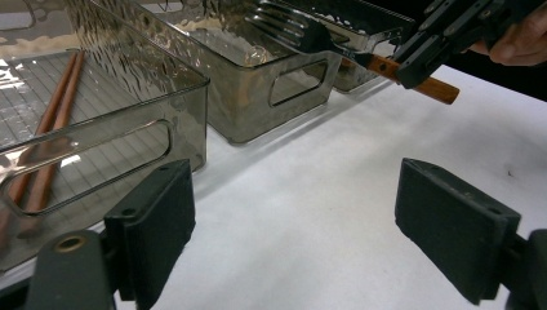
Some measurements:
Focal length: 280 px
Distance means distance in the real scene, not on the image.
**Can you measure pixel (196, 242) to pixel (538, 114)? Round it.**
52 cm

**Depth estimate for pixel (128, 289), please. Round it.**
7 cm

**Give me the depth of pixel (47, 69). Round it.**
30 cm

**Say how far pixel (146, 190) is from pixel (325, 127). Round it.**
25 cm

